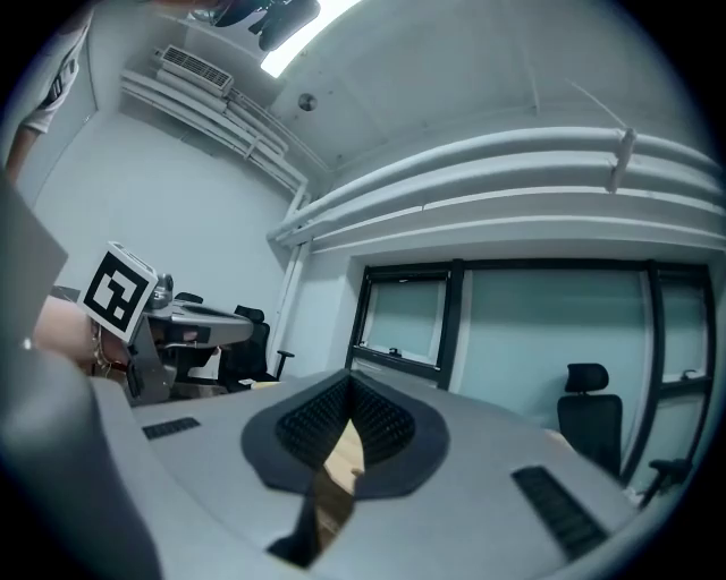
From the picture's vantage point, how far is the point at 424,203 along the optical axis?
1016mm

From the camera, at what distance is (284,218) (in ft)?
7.13

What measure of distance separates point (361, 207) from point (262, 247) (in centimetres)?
143.1

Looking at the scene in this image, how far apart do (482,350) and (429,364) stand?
1.368 ft

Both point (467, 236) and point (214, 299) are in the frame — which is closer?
point (467, 236)

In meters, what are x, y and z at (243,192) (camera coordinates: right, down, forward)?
(-1.408, -1.189, 1.701)

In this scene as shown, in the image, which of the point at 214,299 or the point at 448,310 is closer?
the point at 448,310

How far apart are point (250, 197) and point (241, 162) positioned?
0.50m

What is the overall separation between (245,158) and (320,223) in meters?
1.28

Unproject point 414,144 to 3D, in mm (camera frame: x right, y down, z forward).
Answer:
(609, -1563, 1474)

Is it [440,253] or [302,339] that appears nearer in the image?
[440,253]

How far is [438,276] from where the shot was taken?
1345 mm

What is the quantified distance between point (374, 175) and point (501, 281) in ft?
3.90

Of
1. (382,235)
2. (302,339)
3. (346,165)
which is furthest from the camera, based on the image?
(346,165)

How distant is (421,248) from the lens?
1.24 metres

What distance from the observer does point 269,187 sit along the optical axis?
1.96m

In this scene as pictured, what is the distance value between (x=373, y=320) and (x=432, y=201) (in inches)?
47.26

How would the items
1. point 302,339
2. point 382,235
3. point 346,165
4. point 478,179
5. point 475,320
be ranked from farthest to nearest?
1. point 346,165
2. point 302,339
3. point 382,235
4. point 475,320
5. point 478,179

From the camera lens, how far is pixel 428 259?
55.28 inches

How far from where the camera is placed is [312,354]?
5.242 feet

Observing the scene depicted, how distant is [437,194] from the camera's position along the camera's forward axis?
92.3 cm

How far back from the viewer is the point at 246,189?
1.73m

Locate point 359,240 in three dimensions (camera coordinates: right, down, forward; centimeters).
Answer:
(0.8, -49.9, 173.4)
